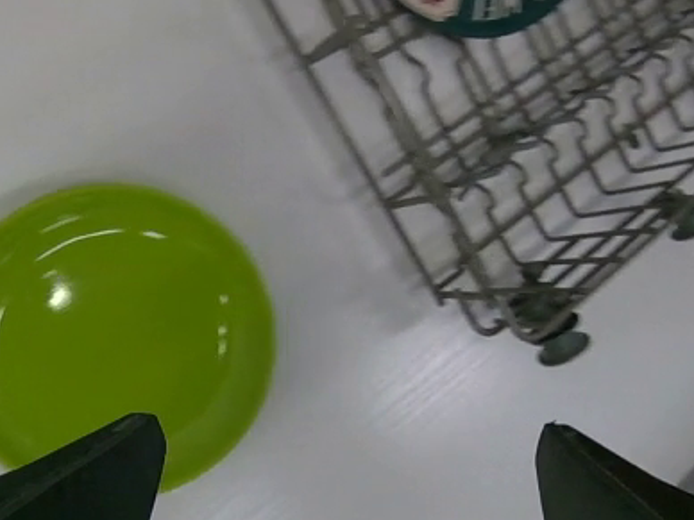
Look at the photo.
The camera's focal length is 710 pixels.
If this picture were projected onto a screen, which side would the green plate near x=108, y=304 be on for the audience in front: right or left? Left
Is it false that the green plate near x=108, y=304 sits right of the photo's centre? Yes
